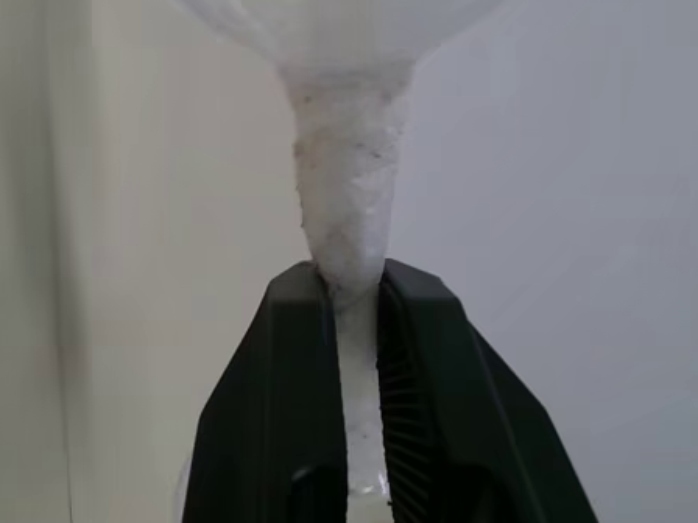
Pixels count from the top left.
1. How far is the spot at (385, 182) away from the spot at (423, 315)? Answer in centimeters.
around 2.0 centimeters
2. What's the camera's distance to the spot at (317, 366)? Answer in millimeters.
around 72 millimeters
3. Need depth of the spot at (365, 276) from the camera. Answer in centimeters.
around 8.6 centimeters
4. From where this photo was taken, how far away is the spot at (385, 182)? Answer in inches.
around 3.4 inches
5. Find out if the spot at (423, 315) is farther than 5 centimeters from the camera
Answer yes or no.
yes
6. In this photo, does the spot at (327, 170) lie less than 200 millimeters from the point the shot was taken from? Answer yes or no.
yes
